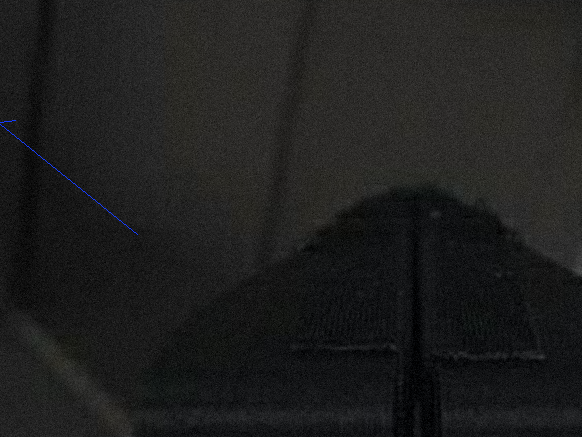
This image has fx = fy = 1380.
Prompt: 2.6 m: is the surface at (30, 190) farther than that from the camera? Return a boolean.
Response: false

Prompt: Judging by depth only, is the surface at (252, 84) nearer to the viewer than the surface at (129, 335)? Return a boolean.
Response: true

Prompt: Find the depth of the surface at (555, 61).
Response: about 1.10 m

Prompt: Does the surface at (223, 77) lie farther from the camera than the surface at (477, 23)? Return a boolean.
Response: true

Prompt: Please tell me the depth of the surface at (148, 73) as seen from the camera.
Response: about 1.62 m

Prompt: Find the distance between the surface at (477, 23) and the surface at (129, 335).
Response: about 0.75 m

